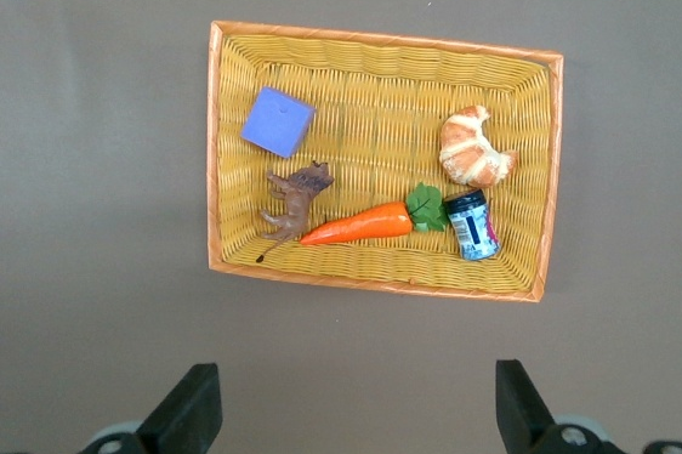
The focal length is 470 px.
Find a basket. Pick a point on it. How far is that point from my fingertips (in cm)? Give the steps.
Where the fingertips would meet: at (360, 368), depth ≈ 16.4 cm
Basket: at (384, 92), depth ≈ 58.1 cm
Ahead = object depth − fingertip depth = 58.1 − 16.4 = 41.7 cm
Right of the fingertips ≈ 0.2 cm
Down from the fingertips ≈ -18.9 cm
Total distance = √(ahead² + right² + down²) = √(41.7² + 0.2² + (-18.9)²) = 45.8 cm
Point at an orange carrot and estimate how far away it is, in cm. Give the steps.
Position in the image: (386, 220)
Edges: (315, 228), (409, 217)
Size in pixels = √((409 − 315)² + (228 − 217)²) = 95 px
Actual size ≈ 11.9 cm
Distance = focal length × actual size ÷ size in pixels = 470 × 11.9 ÷ 95 = 58.9 cm
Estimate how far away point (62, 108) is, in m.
0.593
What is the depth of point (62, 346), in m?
0.625
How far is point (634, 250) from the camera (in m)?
0.600
